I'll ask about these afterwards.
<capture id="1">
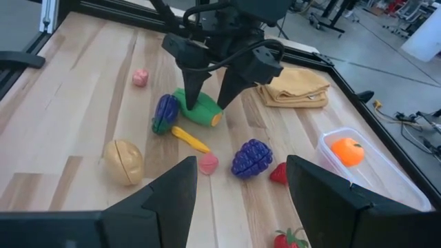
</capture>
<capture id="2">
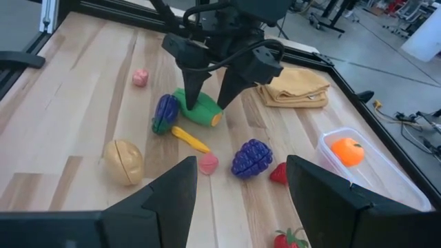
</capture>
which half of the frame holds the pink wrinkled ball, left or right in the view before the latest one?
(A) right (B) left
B

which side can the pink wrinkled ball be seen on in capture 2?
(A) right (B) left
B

